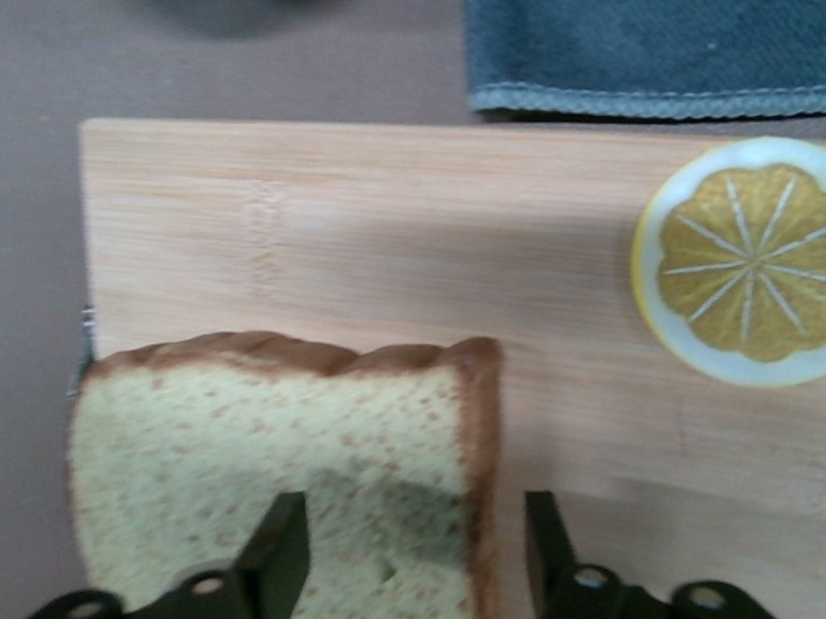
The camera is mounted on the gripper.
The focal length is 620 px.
From the gripper's perspective, how far above or below its aim is the cutting board @ (x=362, y=237)?
Options: 7.3 centimetres down | 7.3 centimetres up
7.3 centimetres up

How far does the camera sit from the slice @ (x=201, y=426)?
Options: 6.7 centimetres | 10.8 centimetres | 17.3 centimetres
17.3 centimetres

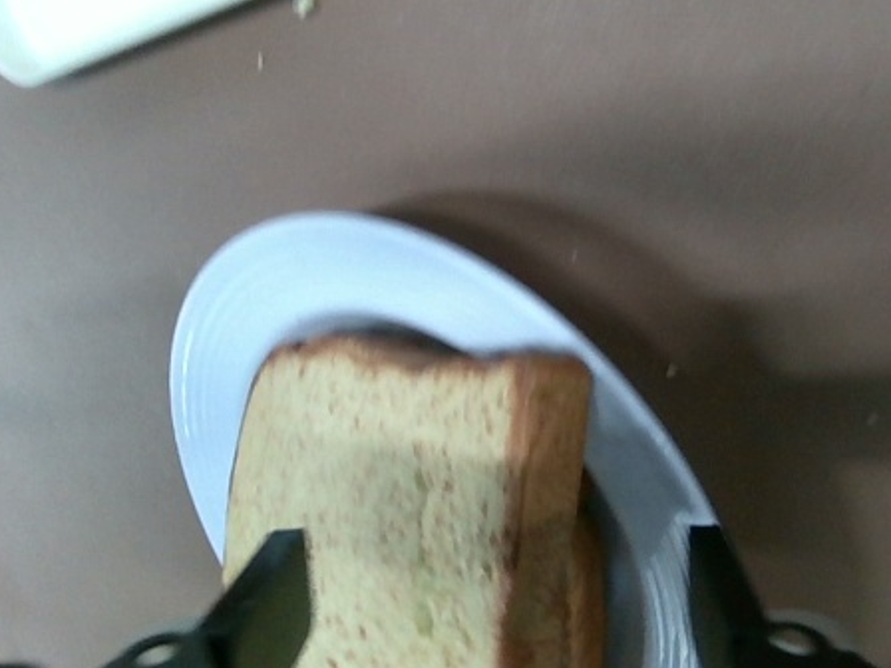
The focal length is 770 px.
From the gripper's perspective, how far above or below its aim is the plate @ (x=303, y=275)?
Options: 5.1 centimetres down | 5.1 centimetres up
5.1 centimetres up

How far does the camera sit from the plate @ (x=303, y=275)?
Options: 22.4 centimetres | 39.1 centimetres | 12.8 centimetres | 7.3 centimetres
22.4 centimetres

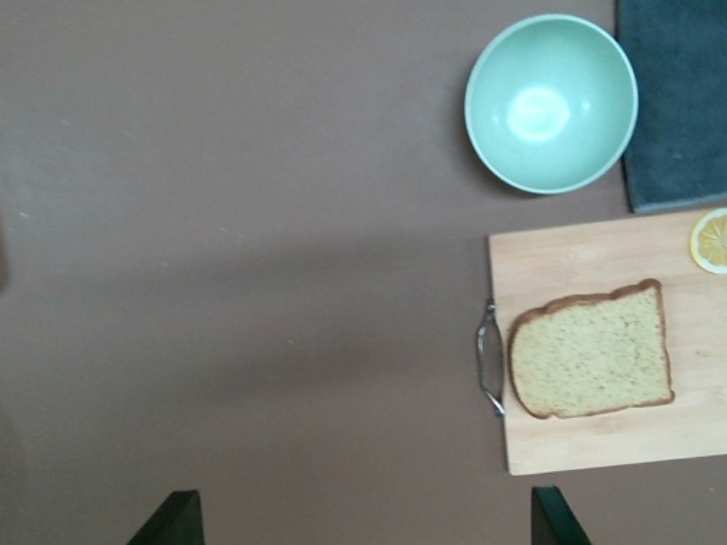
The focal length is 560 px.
How far does the camera sit from the slice @ (x=586, y=354)?
Options: 51.3 centimetres | 24.0 centimetres | 11.2 centimetres
51.3 centimetres

